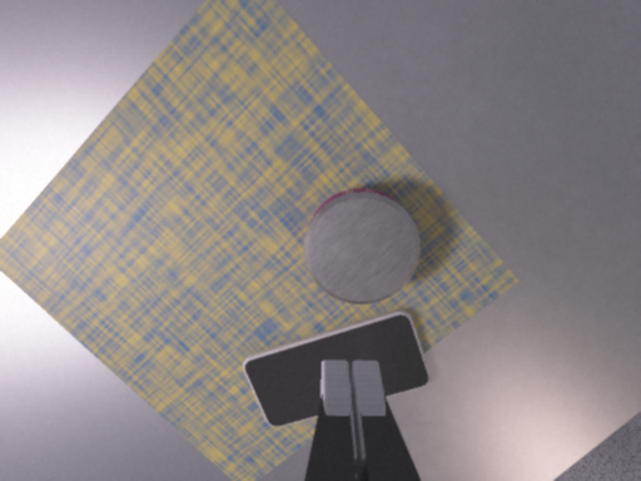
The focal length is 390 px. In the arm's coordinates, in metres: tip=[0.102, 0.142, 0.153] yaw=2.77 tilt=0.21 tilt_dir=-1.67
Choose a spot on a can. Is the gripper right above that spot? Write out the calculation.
Can: pixel (361, 246)
Where the gripper would land: (345, 248)
Offset right in the picture: about 0.011 m
Offset up in the picture: about 0.001 m
Picture right, in the arm's axes = (cos(yaw), sin(yaw)) = (cos(2.77), sin(2.77)) = (-0.932, 0.363)
Picture up, in the arm's axes = (-sin(yaw), cos(yaw)) = (-0.363, -0.932)
Move = offset right * picture right + offset up * picture up = 0.011 * (-0.932, 0.363) + 0.001 * (-0.363, -0.932) = (-0.011, 0.003) m
Goal = tip + move = (0.102, 0.142) + (-0.011, 0.003) = (0.091, 0.145) m
Distance to move = sqrt((-0.011)^2 + 0.003^2) = 0.011 m
Lined up (within 0.02 m)? 0.011 < 0.02, so yes
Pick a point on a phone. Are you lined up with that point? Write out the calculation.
Phone: pixel (298, 365)
Where the gripper would land: (345, 248)
Offset right in the picture: about -0.037 m
Offset up in the picture: about -0.112 m
Picture right, in the arm's axes = (cos(yaw), sin(yaw)) = (cos(2.77), sin(2.77)) = (-0.932, 0.363)
Picture up, in the arm's axes = (-sin(yaw), cos(yaw)) = (-0.363, -0.932)
Move = offset right * picture right + offset up * picture up = -0.037 * (-0.932, 0.363) + (-0.112) * (-0.363, -0.932) = (0.075, 0.091) m
Goal = tip + move = (0.102, 0.142) + (0.075, 0.091) = (0.177, 0.233) m
Distance to move = sqrt(0.075^2 + 0.091^2) = 0.118 m
Lined up (within 0.02 m)? 0.118 >= 0.02, so no
